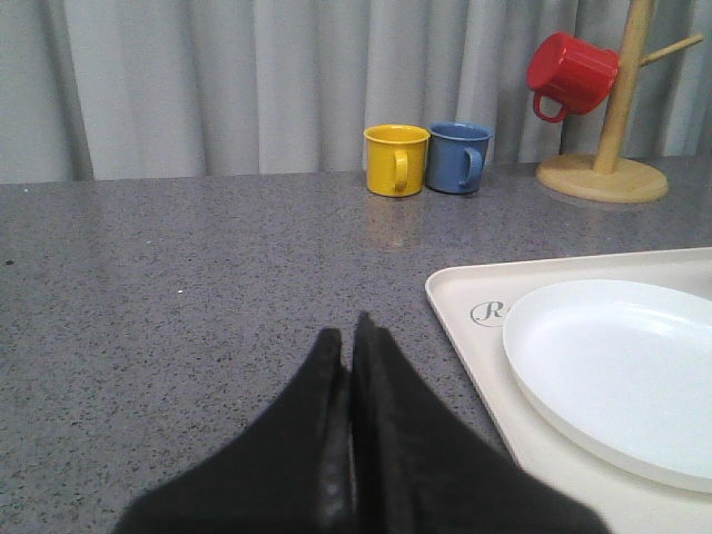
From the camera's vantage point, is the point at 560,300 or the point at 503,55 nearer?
the point at 560,300

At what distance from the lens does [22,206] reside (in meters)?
0.597

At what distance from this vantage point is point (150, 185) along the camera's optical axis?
659mm

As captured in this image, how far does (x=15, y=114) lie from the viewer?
62.6 cm

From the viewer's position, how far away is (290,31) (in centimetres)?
63.5

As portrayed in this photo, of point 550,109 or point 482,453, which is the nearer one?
point 482,453

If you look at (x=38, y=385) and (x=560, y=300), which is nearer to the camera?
(x=38, y=385)

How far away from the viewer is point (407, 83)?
2.246ft

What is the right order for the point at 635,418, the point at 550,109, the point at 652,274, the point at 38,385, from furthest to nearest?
the point at 550,109, the point at 652,274, the point at 38,385, the point at 635,418

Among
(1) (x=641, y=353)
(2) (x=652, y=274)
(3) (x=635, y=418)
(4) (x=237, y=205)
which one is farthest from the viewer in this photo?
(4) (x=237, y=205)

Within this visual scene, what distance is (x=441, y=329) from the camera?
0.397 m

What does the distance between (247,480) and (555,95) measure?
2.046 feet

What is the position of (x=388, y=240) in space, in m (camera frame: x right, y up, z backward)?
(0.031, 0.001, -0.531)

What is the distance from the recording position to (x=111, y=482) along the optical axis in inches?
10.86

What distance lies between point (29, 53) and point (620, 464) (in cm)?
67.2

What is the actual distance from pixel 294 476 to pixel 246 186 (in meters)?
0.620

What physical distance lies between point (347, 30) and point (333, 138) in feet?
0.434

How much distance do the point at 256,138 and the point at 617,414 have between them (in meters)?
0.523

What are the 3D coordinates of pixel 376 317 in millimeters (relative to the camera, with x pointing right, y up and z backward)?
(15, -57, -410)

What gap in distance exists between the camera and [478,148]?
2.005 feet

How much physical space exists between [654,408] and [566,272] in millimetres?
161

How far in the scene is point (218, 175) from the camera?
2.292 feet

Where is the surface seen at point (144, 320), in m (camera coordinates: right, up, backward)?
(-0.156, -0.058, -0.402)
